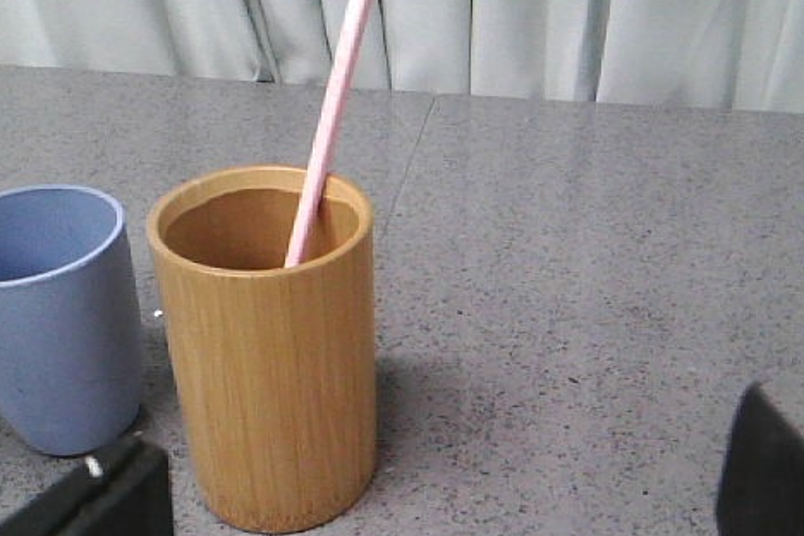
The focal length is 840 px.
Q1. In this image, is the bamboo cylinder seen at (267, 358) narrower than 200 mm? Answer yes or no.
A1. yes

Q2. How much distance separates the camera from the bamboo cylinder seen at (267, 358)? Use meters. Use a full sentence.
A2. The z-distance from the camera to the bamboo cylinder seen at (267, 358) is 0.301 m.

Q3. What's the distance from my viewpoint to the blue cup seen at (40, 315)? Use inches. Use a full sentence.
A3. The blue cup seen at (40, 315) lies at roughly 13.0 in from the camera.

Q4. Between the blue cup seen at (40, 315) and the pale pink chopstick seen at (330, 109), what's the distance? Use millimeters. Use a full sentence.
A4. The pale pink chopstick seen at (330, 109) lies at a distance from the blue cup seen at (40, 315) of about 138 mm.

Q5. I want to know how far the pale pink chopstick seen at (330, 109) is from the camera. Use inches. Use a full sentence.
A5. In camera coordinates, the pale pink chopstick seen at (330, 109) has a depth of 12.8 in.

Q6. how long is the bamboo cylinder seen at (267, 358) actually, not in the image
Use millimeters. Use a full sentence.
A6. In the real world, the longest dimension of the bamboo cylinder seen at (267, 358) is about 149 mm.

